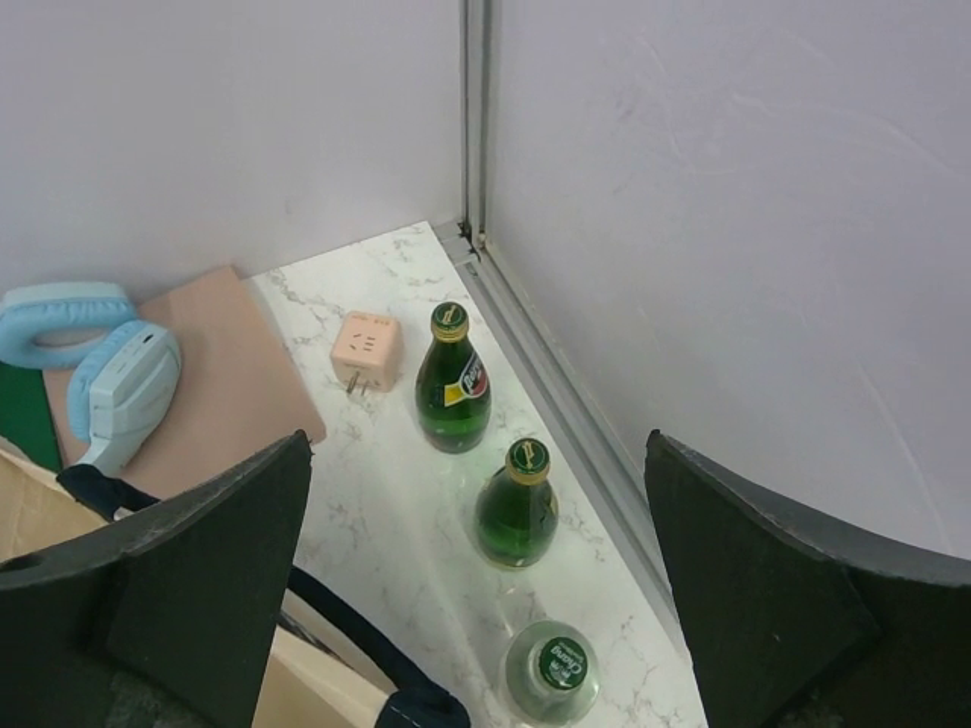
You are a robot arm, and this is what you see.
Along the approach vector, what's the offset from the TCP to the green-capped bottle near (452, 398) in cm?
21.2
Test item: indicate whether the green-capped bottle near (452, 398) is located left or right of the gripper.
left
